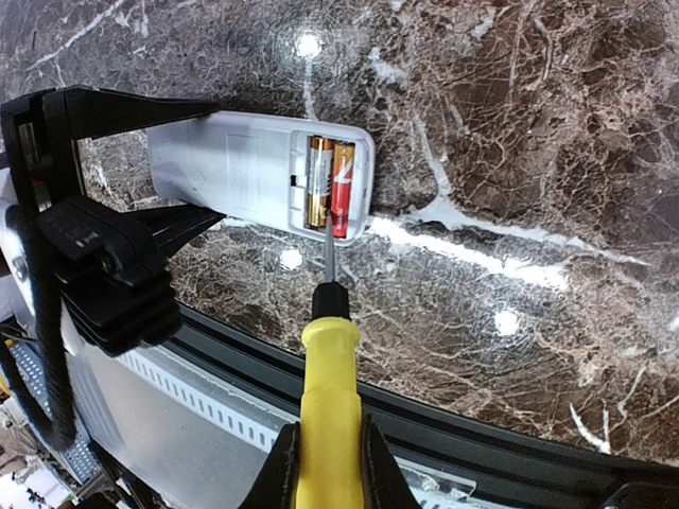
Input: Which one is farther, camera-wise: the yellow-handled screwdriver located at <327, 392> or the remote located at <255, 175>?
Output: the remote
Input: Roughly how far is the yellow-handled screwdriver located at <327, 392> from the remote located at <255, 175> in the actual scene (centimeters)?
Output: 10.8 cm
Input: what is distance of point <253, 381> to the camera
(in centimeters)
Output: 25.3 cm
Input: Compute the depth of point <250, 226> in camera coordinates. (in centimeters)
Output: 20.1 cm
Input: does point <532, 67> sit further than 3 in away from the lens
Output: yes
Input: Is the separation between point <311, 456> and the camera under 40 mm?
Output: no
